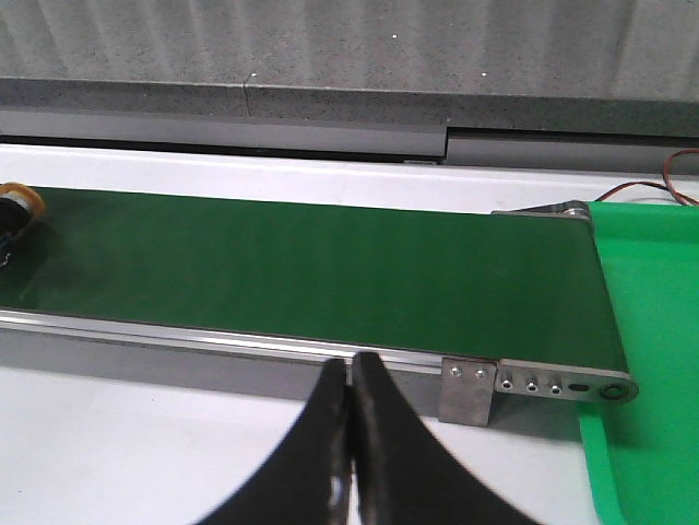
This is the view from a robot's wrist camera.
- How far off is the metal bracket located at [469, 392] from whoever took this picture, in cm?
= 35.5
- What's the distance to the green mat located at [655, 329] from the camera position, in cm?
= 43.5
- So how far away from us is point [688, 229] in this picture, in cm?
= 49.9
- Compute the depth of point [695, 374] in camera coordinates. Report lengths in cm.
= 40.0
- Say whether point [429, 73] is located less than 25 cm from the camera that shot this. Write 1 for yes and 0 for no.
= 0
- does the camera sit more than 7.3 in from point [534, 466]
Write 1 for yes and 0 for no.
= 1
